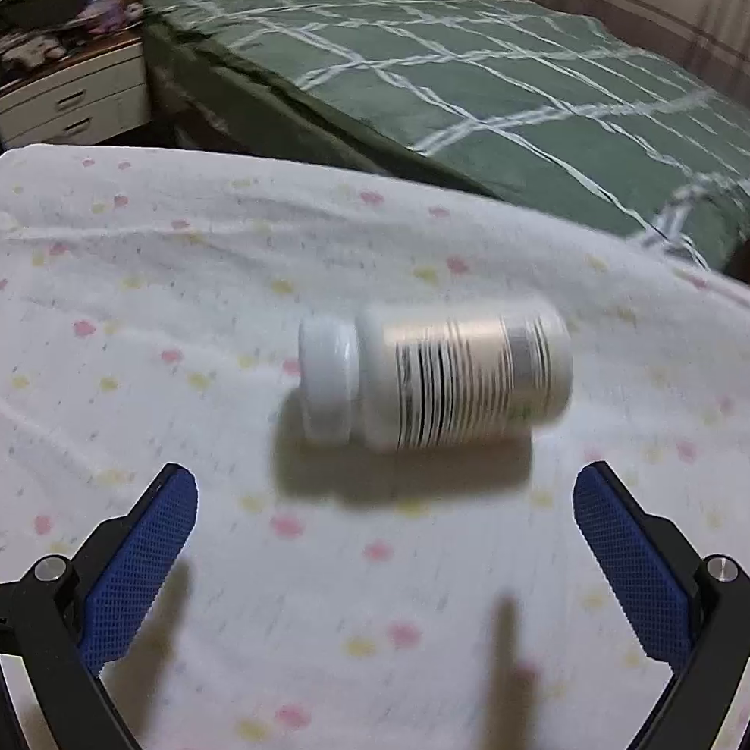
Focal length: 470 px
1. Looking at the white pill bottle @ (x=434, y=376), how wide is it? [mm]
Best guess: 45 mm.
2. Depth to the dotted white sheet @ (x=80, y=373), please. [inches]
Around 6.4 in.
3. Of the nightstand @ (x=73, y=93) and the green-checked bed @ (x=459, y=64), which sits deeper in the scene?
The nightstand, by depth.
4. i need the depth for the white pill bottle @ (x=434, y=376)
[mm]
133 mm, roughly.
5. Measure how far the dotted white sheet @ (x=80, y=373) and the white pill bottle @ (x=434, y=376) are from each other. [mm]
It's about 142 mm.
